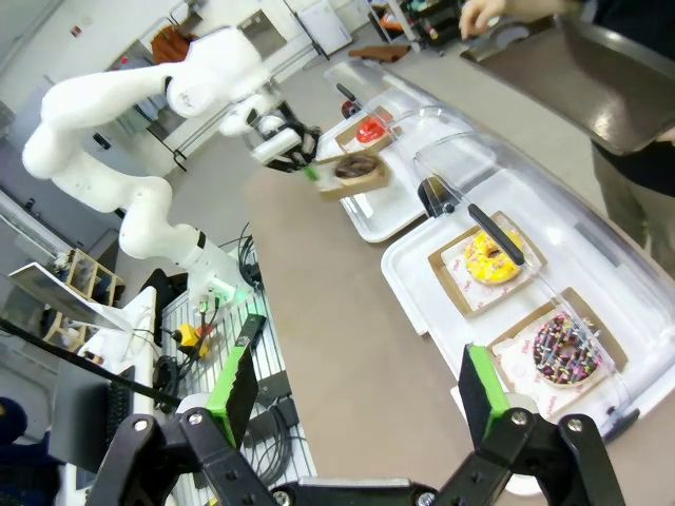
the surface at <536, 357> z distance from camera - 42.2 cm
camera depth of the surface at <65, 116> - 58.2 cm
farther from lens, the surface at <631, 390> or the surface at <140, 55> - the surface at <140, 55>
